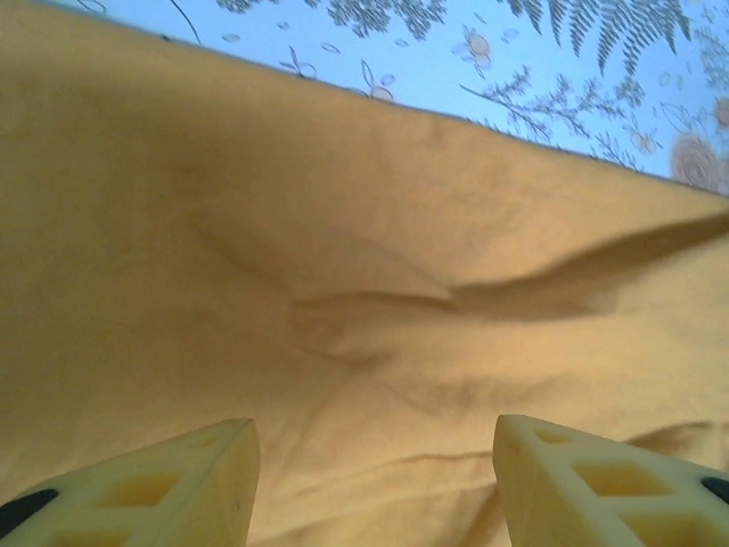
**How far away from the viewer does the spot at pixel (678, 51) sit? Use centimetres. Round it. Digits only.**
26

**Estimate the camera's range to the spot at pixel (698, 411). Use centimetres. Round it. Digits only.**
21

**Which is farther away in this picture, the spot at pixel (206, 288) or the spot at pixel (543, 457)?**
spot at pixel (206, 288)

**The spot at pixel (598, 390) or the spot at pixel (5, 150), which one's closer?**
spot at pixel (5, 150)

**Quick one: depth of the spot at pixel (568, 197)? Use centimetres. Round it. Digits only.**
19

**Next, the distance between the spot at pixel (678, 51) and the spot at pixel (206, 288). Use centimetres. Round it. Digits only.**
30

